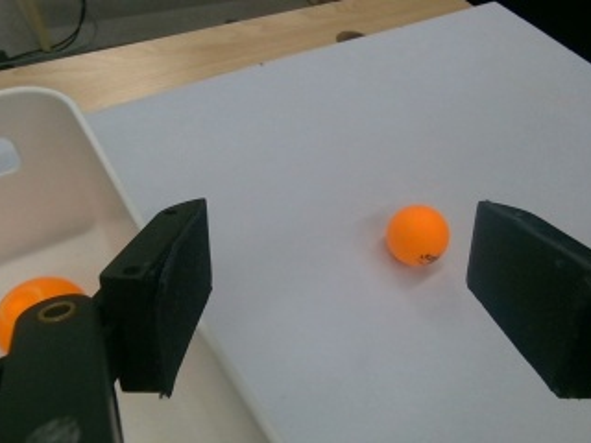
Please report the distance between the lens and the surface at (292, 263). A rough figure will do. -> The depth is 26 centimeters.
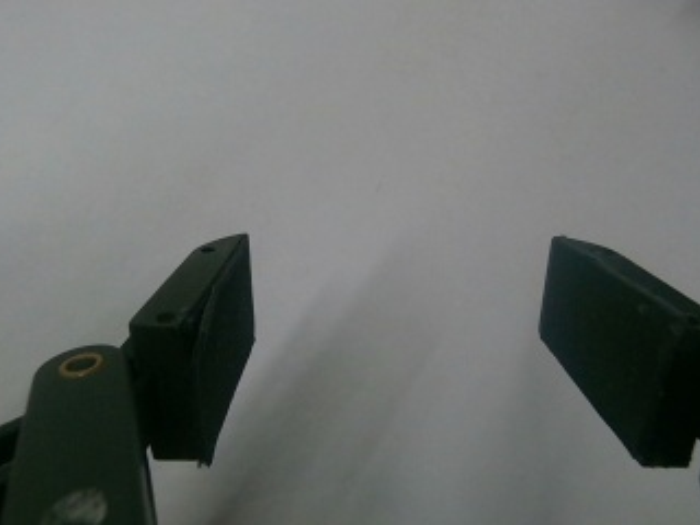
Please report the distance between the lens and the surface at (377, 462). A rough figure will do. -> The depth is 12 centimeters.
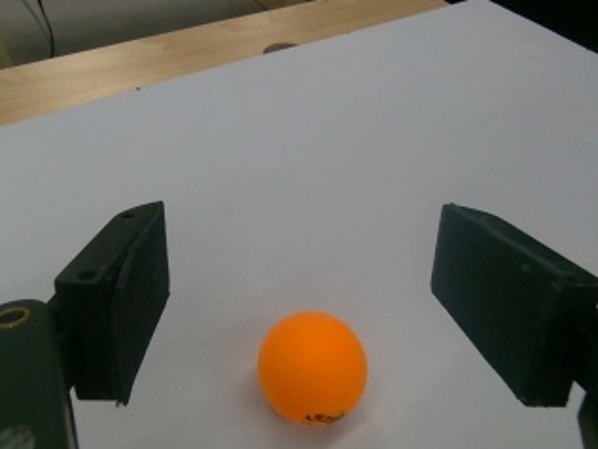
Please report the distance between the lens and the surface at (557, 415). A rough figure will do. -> The depth is 18 centimeters.
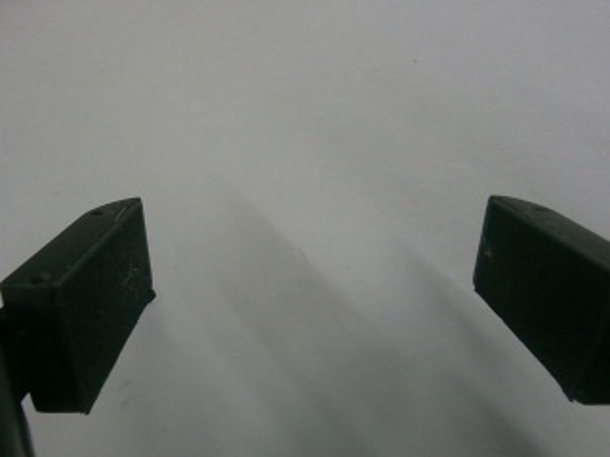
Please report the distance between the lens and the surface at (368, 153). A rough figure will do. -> The depth is 14 centimeters.
